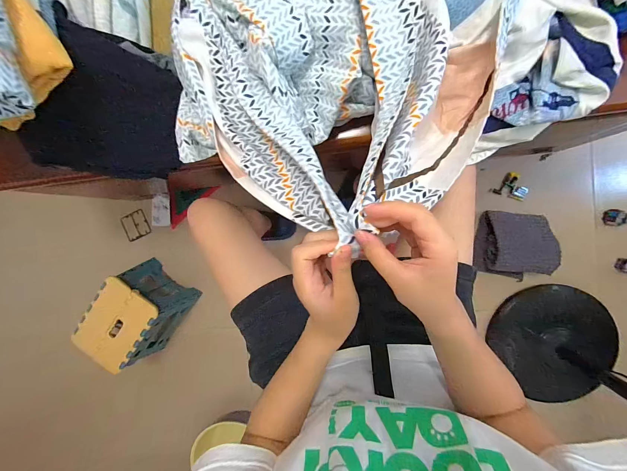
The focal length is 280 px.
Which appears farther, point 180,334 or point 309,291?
point 180,334

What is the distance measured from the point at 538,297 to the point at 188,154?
113.9 cm

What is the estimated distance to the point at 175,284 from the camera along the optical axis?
3.350 ft

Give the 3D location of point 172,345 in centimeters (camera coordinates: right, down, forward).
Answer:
(-49.6, 38.5, 99.3)

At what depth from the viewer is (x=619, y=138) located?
87.1 cm

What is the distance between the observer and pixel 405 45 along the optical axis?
363 mm

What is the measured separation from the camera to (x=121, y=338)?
84.4 cm

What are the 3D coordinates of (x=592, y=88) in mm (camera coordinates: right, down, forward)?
(369, -194, 373)

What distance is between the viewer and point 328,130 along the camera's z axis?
438 mm

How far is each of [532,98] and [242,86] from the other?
41.0cm

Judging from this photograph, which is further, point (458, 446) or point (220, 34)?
point (220, 34)

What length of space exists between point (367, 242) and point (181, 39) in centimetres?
39.7

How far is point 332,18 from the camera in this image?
0.377 meters

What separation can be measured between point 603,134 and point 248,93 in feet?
2.935

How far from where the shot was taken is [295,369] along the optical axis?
0.331 meters

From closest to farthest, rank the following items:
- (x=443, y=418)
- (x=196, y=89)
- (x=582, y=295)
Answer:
(x=443, y=418), (x=196, y=89), (x=582, y=295)

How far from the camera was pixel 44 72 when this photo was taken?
38.5 cm

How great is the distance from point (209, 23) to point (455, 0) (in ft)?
1.087

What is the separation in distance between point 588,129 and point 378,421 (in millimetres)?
919

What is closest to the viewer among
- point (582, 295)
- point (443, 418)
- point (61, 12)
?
point (443, 418)

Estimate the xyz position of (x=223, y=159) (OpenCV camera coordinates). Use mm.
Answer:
(-127, -108, 402)

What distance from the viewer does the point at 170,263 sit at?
41.25 inches
